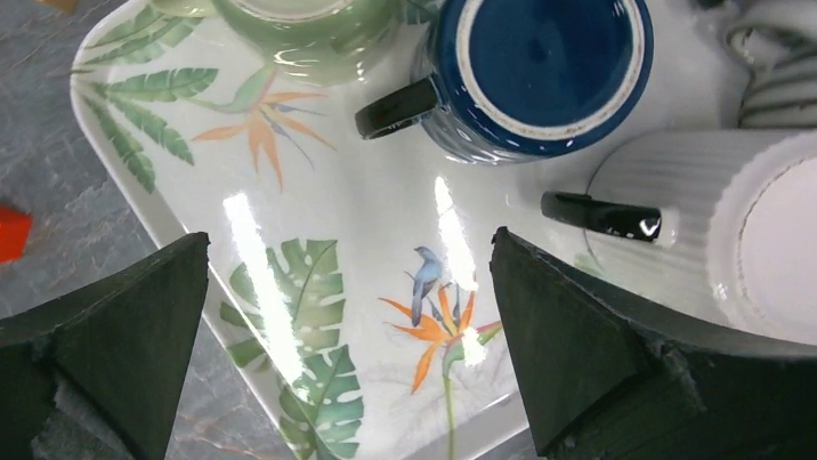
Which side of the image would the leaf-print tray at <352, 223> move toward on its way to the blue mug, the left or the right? Right.
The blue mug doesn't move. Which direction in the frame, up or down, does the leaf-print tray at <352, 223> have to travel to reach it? Up.
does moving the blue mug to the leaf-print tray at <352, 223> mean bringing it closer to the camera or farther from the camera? Farther.
